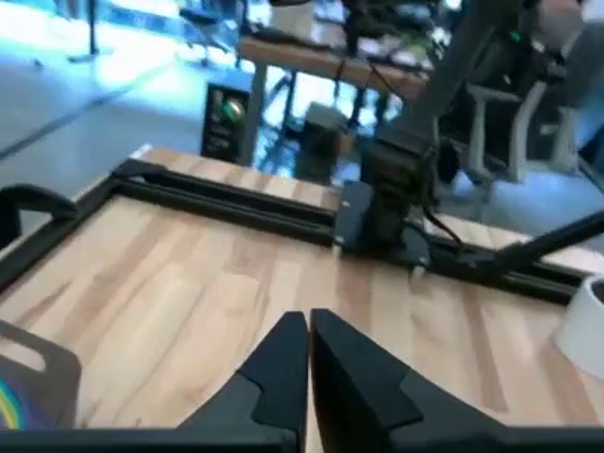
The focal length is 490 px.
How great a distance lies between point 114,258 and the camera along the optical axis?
551 mm

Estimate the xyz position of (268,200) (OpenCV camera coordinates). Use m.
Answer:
(-0.053, -0.039, 0.740)

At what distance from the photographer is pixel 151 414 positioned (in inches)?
14.62

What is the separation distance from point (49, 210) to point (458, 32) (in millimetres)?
568

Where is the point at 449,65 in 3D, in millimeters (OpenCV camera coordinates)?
(189, -208, 658)

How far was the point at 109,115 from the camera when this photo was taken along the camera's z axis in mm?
3349

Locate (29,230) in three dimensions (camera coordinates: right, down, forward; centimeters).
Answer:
(-32.0, 0.4, 54.7)

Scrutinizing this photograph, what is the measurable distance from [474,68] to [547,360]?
1.217 feet

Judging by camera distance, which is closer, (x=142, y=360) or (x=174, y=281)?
(x=142, y=360)

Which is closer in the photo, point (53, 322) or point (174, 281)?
point (53, 322)

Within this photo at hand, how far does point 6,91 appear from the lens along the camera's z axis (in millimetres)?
3349

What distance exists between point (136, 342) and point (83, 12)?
487.6cm

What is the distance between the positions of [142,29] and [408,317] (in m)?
4.57

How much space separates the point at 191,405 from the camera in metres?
0.39

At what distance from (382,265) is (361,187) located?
4.65 inches

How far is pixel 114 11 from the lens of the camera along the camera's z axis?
435.5 centimetres

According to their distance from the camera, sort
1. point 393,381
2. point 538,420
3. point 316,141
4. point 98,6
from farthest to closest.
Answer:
point 98,6 → point 316,141 → point 538,420 → point 393,381

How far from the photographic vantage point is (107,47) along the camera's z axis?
15.561 ft

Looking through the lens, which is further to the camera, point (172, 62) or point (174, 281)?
point (172, 62)

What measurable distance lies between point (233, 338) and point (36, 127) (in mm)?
3063

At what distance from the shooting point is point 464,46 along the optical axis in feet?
2.16

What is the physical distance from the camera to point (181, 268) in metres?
0.57

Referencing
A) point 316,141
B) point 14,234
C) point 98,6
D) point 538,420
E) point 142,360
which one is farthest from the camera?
point 98,6
